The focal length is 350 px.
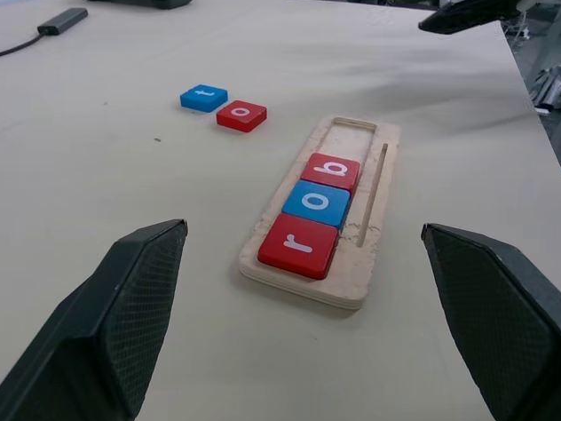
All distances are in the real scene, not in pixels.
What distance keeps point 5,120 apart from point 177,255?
11.41 inches

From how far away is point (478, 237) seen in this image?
8.3 centimetres

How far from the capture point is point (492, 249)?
72 millimetres

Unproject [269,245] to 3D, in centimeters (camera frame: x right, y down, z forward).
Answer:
(-0.5, 1.7, 16.3)

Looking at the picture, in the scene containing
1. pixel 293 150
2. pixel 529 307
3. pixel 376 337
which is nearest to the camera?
pixel 529 307

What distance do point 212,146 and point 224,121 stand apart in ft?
0.096

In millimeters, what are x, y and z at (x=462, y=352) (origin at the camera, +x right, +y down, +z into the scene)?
(46, 36, 87)

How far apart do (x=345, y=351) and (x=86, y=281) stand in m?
0.111

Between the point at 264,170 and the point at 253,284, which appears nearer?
the point at 253,284

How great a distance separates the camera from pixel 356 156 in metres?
0.247

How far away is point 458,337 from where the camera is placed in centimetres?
8.8

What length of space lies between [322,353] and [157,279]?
88 mm

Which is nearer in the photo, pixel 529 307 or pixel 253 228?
pixel 529 307

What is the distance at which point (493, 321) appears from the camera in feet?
0.230

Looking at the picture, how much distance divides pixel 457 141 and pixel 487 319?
246mm

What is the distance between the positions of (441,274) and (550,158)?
0.774 feet

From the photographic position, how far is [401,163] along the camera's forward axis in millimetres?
255

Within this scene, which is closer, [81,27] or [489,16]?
[489,16]

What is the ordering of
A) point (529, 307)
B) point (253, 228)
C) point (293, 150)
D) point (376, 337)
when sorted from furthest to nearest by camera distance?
point (293, 150) > point (253, 228) > point (376, 337) > point (529, 307)

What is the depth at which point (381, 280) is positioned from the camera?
0.174 metres

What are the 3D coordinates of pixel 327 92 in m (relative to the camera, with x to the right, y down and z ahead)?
(0.046, -0.115, 0.338)

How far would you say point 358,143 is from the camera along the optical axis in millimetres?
261

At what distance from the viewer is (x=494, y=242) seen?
0.079m
